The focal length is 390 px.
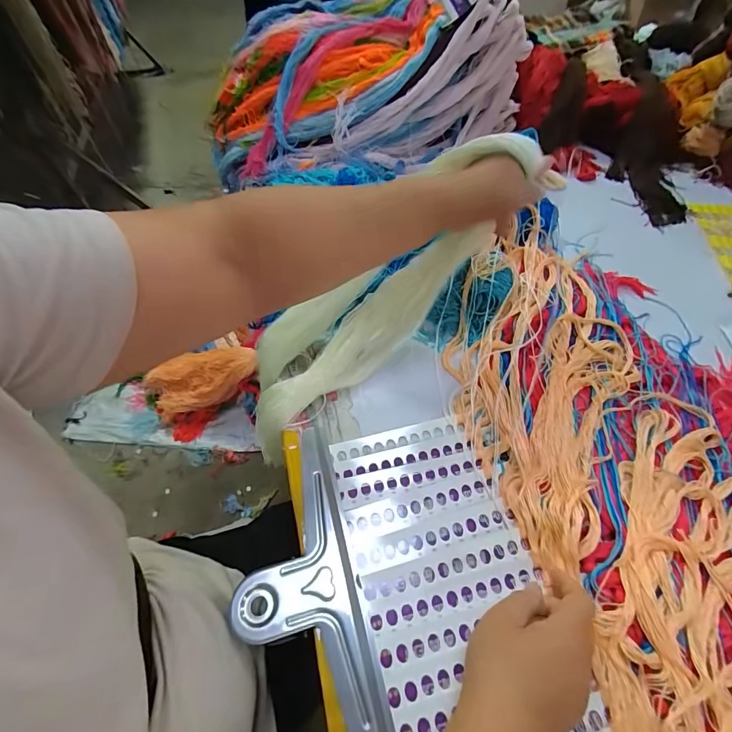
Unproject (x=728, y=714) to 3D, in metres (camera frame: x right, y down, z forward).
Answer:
(0.258, 0.247, 0.273)

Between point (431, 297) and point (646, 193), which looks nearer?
point (431, 297)

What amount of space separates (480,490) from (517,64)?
0.771 m

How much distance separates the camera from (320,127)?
68.9 centimetres

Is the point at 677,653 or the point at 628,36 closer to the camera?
the point at 677,653

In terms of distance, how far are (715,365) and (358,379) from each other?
0.440 m

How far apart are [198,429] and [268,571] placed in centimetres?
83.5

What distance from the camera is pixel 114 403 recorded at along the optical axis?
1.145 metres

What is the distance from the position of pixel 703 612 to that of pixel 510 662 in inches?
7.22

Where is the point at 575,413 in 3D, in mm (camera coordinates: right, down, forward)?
(233, 52, 421)

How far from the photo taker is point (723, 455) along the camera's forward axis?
384 millimetres

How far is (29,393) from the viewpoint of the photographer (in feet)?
0.721

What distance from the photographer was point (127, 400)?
115.3 centimetres

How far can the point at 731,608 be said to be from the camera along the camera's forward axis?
1.027ft

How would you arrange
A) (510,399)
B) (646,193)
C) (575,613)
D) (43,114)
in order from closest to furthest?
(575,613) < (510,399) < (646,193) < (43,114)

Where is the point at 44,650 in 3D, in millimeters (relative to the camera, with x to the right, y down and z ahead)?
(-146, 129, 187)

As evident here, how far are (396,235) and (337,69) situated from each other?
52.9 cm

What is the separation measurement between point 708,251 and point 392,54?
24.98 inches

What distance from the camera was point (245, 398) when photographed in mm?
1085

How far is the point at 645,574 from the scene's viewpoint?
0.325 m

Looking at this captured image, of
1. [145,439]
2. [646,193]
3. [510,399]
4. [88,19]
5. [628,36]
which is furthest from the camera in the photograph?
[88,19]

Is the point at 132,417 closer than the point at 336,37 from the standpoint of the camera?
No

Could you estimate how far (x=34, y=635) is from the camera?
184 mm
